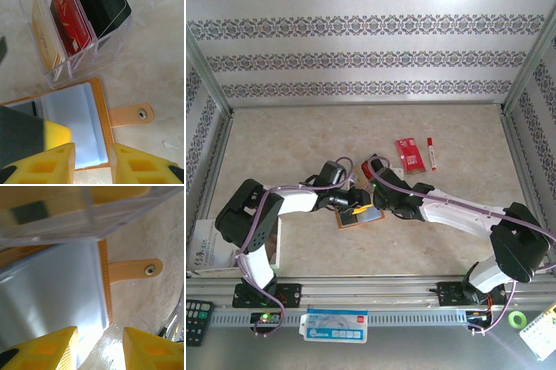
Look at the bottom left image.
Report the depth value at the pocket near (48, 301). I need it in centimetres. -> The pocket near (48, 301) sits about 8.5 centimetres away.
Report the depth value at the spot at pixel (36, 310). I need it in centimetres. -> The spot at pixel (36, 310) sits about 8.0 centimetres away.
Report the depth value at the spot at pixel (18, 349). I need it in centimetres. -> The spot at pixel (18, 349) sits about 6.5 centimetres away.
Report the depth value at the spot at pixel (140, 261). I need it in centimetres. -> The spot at pixel (140, 261) sits about 13.7 centimetres away.
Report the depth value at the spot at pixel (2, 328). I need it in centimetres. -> The spot at pixel (2, 328) sits about 7.0 centimetres away.
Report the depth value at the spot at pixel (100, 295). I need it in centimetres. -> The spot at pixel (100, 295) sits about 12.2 centimetres away.
